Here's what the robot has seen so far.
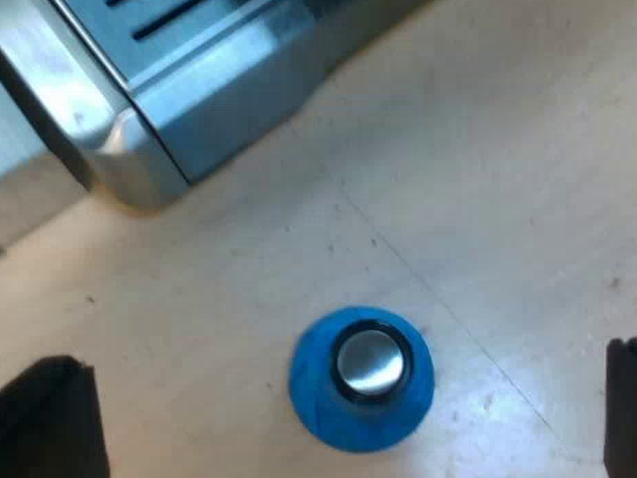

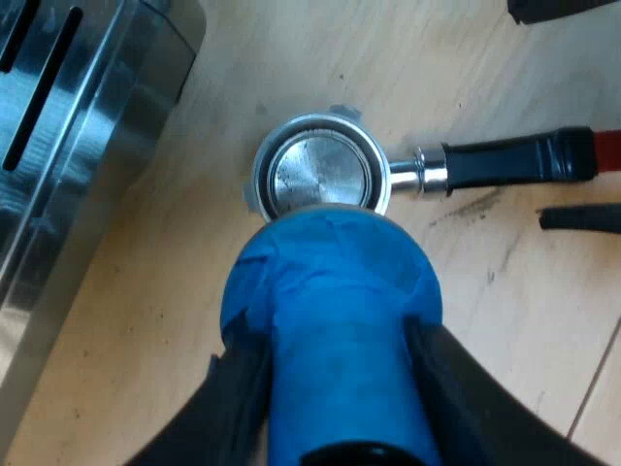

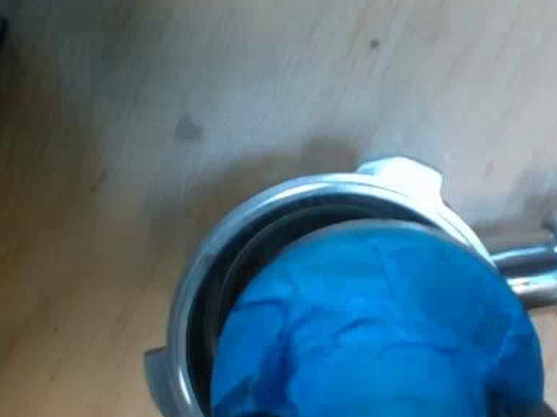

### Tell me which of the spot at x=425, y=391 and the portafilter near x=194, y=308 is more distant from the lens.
portafilter near x=194, y=308

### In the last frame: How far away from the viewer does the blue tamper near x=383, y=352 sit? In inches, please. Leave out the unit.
4.4

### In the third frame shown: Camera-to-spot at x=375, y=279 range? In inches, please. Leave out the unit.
4.7

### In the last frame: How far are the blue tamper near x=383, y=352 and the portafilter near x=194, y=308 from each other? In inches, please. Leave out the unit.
2.0

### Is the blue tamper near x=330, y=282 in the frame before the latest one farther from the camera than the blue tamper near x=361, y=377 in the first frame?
no

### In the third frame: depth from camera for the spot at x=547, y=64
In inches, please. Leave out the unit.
7.5

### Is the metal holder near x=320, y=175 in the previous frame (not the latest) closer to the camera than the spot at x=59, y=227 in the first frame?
yes

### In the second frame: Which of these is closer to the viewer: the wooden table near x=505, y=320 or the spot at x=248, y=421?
spot at x=248, y=421

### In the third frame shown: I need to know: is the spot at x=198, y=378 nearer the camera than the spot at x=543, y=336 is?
yes

